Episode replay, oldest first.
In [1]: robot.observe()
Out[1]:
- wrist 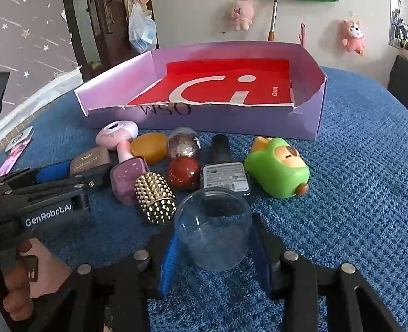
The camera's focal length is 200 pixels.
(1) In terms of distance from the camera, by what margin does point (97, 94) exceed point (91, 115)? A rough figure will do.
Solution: Along the optical axis, point (97, 94) lies beyond point (91, 115) by 36 millimetres.
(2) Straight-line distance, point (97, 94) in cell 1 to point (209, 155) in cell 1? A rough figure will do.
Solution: The 3D distance between point (97, 94) in cell 1 and point (209, 155) in cell 1 comes to 228 millimetres.
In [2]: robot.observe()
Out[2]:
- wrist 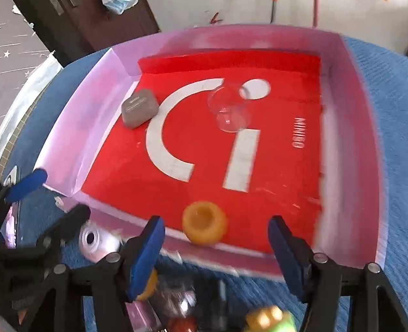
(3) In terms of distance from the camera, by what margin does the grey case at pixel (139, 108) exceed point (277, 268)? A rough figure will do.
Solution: With point (277, 268) set to zero depth, the grey case at pixel (139, 108) sits at 115 millimetres.
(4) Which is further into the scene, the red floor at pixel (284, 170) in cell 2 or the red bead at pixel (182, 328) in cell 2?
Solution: Of the red floor at pixel (284, 170) in cell 2 and the red bead at pixel (182, 328) in cell 2, the one with the larger depth is the red floor.
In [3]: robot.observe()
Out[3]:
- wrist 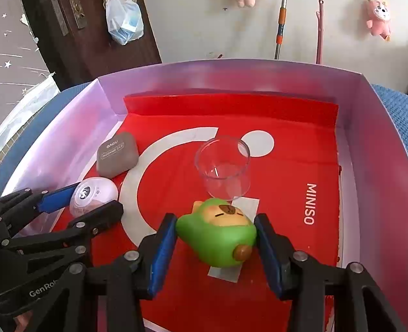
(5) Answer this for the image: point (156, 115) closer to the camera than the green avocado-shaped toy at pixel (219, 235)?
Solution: Nope
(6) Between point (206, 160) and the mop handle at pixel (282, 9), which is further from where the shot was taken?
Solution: Between the mop handle at pixel (282, 9) and point (206, 160), the one lying at greater depth is the mop handle at pixel (282, 9).
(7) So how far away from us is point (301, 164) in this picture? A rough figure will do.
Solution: The photo places point (301, 164) at a depth of 154 millimetres.
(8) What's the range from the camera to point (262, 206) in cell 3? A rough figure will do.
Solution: The estimated depth of point (262, 206) in cell 3 from the camera is 142 millimetres.
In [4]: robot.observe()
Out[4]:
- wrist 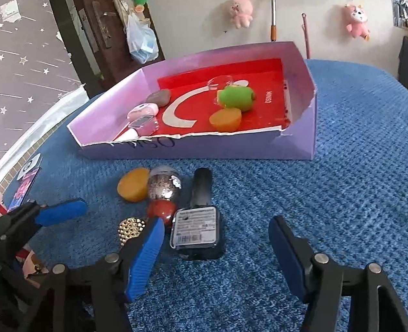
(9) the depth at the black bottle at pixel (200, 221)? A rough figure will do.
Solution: The depth at the black bottle at pixel (200, 221) is 129 millimetres.
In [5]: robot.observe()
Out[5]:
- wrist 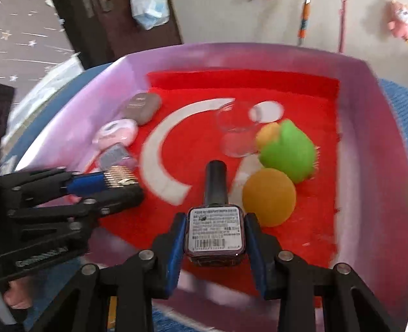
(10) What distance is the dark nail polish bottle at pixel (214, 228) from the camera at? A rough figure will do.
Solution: Relative to the camera, the dark nail polish bottle at pixel (214, 228) sits at a depth of 104 millimetres.
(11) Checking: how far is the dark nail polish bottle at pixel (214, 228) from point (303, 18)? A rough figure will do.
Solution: A straight line from the dark nail polish bottle at pixel (214, 228) to point (303, 18) would be 1101 millimetres long.
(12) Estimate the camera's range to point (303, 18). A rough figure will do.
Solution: The z-distance from the camera to point (303, 18) is 703 millimetres.
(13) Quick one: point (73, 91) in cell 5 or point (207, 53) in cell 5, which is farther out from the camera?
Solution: Seen from the camera, of point (207, 53) in cell 5 and point (73, 91) in cell 5 the further one is point (73, 91) in cell 5.
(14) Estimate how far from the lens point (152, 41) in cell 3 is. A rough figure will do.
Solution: The photo places point (152, 41) in cell 3 at a depth of 1151 millimetres.
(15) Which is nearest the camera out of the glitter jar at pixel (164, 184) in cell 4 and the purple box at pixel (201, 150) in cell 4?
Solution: In the comparison between the glitter jar at pixel (164, 184) in cell 4 and the purple box at pixel (201, 150) in cell 4, the closer to the camera is the glitter jar.
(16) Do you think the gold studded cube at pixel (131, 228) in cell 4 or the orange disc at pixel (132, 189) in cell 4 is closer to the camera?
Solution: Between the gold studded cube at pixel (131, 228) in cell 4 and the orange disc at pixel (132, 189) in cell 4, the one that comes first in depth is the gold studded cube.
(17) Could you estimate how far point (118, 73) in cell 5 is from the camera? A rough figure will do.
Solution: Judging by eye, point (118, 73) in cell 5 is 249 millimetres from the camera.
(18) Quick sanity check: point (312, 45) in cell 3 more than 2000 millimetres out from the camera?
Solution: Nope
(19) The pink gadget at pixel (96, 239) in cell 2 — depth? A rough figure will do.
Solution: The pink gadget at pixel (96, 239) in cell 2 has a depth from the camera of 162 millimetres.
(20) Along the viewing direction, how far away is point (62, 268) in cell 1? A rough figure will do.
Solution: Point (62, 268) in cell 1 appears at a camera distance of 113 millimetres.
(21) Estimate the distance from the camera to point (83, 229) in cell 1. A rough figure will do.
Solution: Judging by eye, point (83, 229) in cell 1 is 139 millimetres from the camera.
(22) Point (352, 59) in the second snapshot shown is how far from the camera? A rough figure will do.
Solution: Point (352, 59) in the second snapshot shown has a depth from the camera of 120 millimetres.
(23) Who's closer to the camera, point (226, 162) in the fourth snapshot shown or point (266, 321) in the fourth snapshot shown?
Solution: In the comparison between point (226, 162) in the fourth snapshot shown and point (266, 321) in the fourth snapshot shown, the closer to the camera is point (266, 321) in the fourth snapshot shown.
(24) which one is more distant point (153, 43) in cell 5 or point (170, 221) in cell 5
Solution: In terms of distance to the camera, between point (153, 43) in cell 5 and point (170, 221) in cell 5 the larger belongs to point (153, 43) in cell 5.
